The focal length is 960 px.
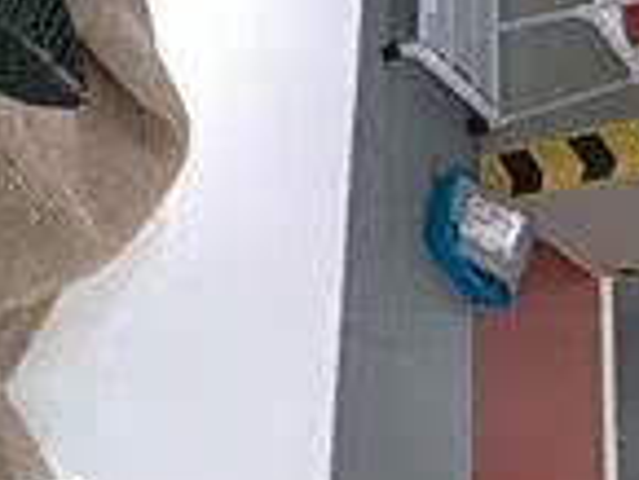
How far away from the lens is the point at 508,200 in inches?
96.07

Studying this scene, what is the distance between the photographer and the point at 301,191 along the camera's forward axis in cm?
45.1

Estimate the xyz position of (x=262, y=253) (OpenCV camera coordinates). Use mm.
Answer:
(-23, 6, 421)

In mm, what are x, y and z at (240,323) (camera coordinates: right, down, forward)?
(-32, 35, 403)

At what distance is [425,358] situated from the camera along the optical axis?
2.050m

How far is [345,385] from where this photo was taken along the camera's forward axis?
1.803m

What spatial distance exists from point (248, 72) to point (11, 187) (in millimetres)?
165

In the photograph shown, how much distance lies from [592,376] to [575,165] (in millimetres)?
855

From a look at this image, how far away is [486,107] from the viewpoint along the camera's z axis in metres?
2.325

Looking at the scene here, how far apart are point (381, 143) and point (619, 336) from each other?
1.440 metres

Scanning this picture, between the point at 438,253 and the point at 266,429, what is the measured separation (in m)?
1.759

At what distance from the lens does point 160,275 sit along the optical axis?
374 mm

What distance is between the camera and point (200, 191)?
1.307 ft

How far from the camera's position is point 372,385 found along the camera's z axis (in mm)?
1876

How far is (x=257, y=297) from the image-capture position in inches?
16.32

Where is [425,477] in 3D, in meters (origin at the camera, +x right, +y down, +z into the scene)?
(0.223, 0.498, 1.970)

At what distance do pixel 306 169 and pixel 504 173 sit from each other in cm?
196.6
